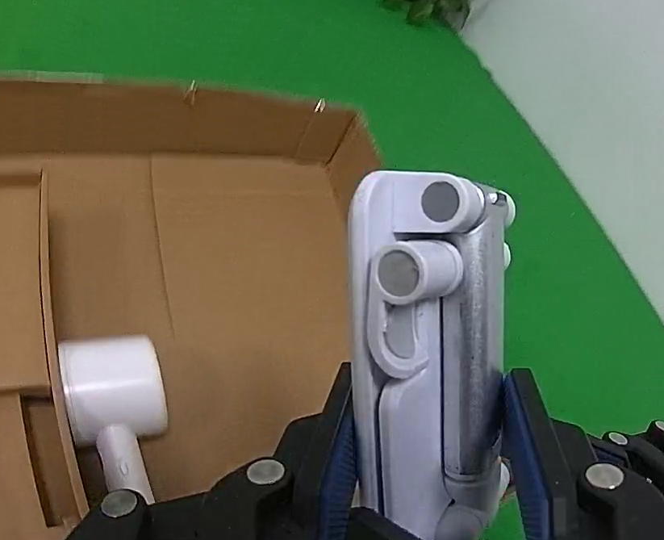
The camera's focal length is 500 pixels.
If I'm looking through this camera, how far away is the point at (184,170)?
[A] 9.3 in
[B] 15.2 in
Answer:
B
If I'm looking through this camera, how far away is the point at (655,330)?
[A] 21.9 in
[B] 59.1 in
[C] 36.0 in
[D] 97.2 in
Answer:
A
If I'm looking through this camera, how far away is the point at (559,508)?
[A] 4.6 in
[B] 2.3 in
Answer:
B
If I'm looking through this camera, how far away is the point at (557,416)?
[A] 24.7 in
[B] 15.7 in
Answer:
B
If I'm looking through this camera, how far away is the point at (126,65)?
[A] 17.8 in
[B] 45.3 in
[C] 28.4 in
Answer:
A
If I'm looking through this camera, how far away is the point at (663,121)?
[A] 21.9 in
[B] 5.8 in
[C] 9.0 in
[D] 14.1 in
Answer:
A
